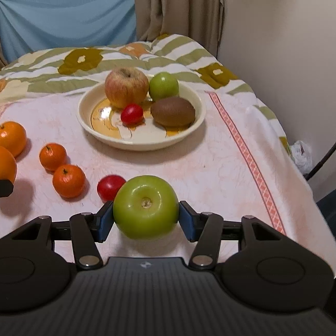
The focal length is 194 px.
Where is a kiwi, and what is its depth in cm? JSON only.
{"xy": [172, 111], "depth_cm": 26.4}
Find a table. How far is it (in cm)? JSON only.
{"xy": [233, 165], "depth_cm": 24.5}
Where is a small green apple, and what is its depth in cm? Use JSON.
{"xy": [163, 86], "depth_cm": 29.8}
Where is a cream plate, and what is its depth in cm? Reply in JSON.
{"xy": [199, 116], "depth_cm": 26.5}
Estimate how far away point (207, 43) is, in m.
1.231
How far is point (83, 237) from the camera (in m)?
0.074
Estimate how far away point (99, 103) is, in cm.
32.8
